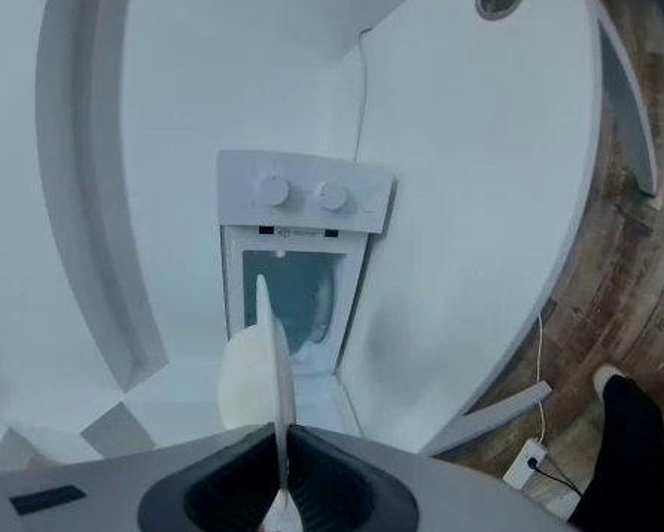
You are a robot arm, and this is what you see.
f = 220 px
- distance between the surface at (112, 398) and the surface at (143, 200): 70.7cm
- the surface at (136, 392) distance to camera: 53.8cm
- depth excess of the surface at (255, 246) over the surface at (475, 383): 13.3cm
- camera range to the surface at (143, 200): 49.5cm
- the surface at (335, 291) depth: 44.7cm
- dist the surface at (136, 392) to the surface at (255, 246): 77.8cm
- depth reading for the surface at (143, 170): 46.9cm
